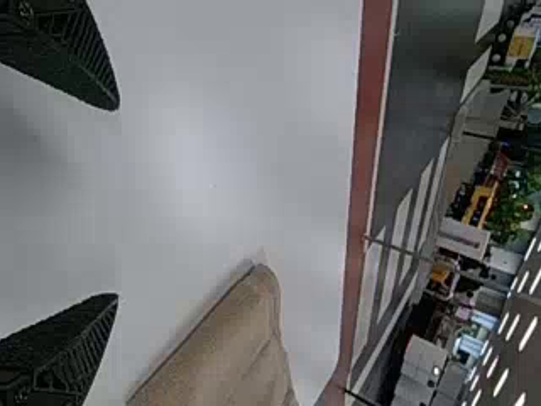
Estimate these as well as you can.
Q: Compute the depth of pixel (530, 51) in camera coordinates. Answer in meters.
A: Estimated at 6.611 m.
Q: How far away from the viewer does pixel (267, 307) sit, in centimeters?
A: Depth: 39.3 cm.
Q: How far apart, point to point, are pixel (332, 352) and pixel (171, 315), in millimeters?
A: I get 575 mm.
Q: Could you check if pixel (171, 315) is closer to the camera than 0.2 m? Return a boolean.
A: false
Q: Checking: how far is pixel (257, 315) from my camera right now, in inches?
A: Approximately 14.8 in.
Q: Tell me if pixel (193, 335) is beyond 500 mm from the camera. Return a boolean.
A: false
